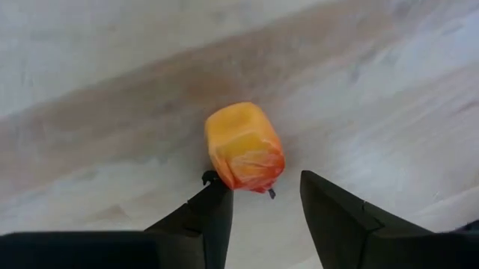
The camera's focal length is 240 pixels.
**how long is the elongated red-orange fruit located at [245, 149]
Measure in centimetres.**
3.4 cm

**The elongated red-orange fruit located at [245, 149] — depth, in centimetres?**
7.6 cm

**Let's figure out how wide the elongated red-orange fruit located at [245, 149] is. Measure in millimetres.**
23 mm

